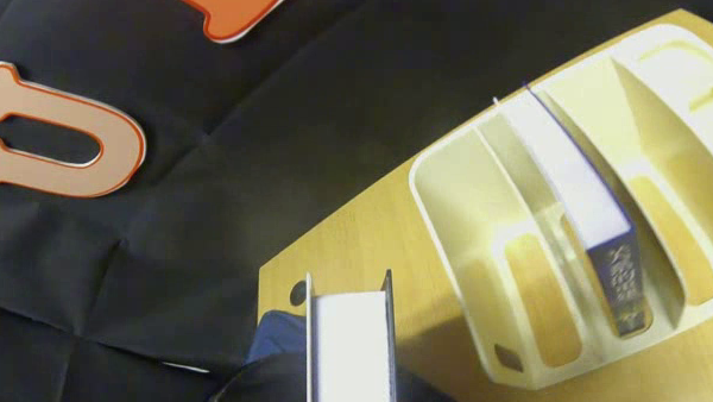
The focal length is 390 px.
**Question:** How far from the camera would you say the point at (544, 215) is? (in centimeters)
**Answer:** approximately 43.0 centimetres

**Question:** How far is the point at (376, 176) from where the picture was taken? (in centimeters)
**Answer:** approximately 68.6 centimetres

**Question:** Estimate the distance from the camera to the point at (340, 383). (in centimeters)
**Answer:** approximately 11.0 centimetres

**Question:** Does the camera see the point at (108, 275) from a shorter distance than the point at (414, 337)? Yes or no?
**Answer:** no

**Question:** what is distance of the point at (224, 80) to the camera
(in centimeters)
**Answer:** approximately 43.7 centimetres

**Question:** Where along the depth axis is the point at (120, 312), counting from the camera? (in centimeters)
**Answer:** approximately 67.7 centimetres

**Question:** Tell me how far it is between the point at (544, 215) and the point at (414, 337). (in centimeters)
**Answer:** approximately 24.8 centimetres

